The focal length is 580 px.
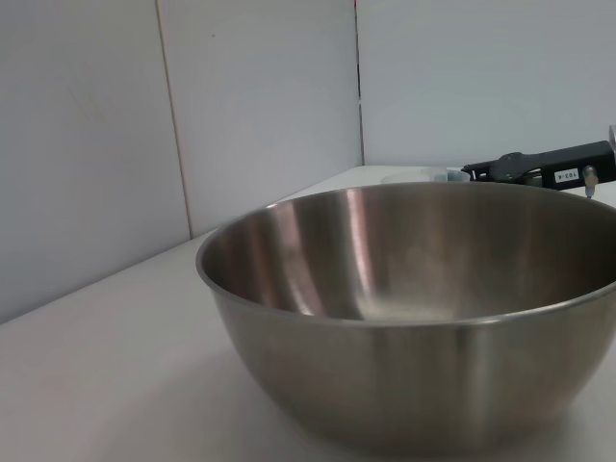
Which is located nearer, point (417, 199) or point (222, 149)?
point (417, 199)

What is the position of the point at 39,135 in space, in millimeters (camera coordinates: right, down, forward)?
(-212, -80, 480)

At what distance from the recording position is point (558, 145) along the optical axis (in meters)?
0.774

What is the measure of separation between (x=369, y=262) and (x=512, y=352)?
196mm

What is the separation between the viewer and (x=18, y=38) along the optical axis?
0.457 meters

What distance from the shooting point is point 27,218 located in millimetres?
479

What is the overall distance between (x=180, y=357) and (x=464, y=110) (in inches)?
23.35

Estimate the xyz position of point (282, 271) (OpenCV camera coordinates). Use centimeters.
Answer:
(-1.3, 2.5, 38.6)

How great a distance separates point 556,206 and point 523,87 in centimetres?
49.0

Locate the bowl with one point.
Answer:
(423, 318)

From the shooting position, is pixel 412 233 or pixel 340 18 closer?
pixel 412 233

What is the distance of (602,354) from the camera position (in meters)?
0.247

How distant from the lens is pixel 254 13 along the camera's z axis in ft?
2.229

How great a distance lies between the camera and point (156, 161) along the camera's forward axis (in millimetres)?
582

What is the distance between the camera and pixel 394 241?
40.9 cm

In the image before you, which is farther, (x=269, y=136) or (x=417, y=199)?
(x=269, y=136)

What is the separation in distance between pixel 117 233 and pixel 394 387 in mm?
393

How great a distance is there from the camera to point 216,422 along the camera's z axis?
315 millimetres
